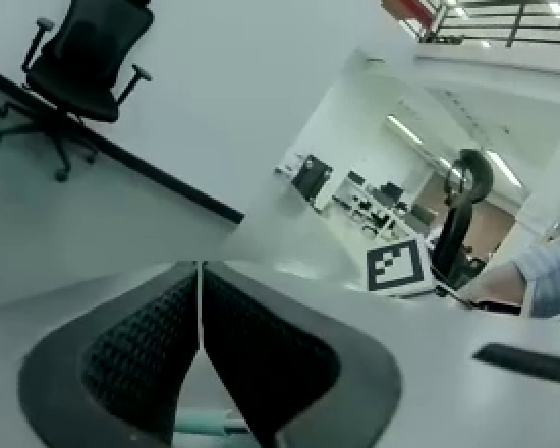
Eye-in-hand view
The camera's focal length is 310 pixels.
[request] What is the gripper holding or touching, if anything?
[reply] Possibly a pale green object between its fingers
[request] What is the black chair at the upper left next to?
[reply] The black chair is next to a white wall.
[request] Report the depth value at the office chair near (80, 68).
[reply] 1.31 m
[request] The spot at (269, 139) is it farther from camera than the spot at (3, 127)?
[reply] yes
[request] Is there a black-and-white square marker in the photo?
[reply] Yes, there is a black-and-white square marker in the photo.
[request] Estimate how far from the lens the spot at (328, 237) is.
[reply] 4.28 m
